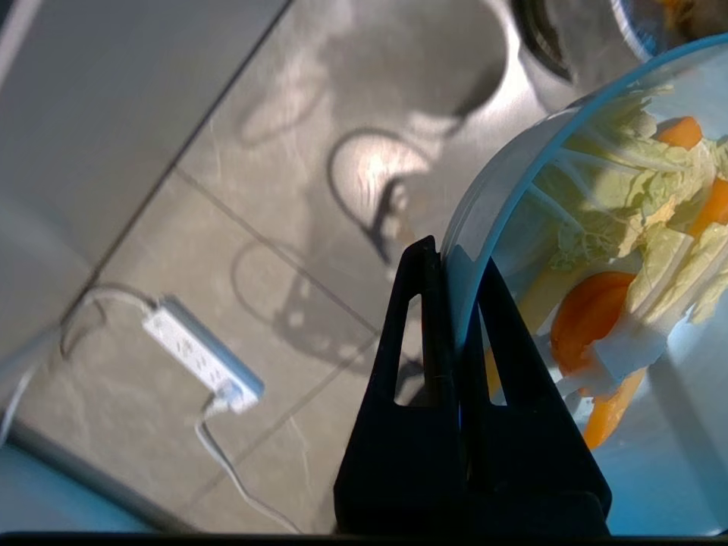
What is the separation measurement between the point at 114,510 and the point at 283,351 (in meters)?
0.56

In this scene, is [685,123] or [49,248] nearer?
[685,123]

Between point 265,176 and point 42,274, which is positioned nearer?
point 42,274

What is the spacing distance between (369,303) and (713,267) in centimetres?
63.0

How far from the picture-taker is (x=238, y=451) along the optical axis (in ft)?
3.02

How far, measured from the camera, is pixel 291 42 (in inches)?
23.52

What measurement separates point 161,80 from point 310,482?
2.515 feet

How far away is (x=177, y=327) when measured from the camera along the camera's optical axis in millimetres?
771

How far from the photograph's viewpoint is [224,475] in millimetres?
953

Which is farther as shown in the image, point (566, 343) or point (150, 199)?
point (150, 199)

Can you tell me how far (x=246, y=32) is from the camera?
48.3cm

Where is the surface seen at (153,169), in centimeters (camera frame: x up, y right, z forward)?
(11.4, -23.0, 56.3)

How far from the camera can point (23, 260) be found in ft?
1.41

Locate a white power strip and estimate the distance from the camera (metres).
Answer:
(200, 357), 0.788 metres

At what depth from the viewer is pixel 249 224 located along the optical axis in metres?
0.71

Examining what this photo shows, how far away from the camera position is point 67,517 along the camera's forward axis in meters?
0.94

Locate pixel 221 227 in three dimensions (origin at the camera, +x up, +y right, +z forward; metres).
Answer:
(0.065, -0.201, 0.719)

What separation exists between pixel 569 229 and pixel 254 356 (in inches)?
29.54
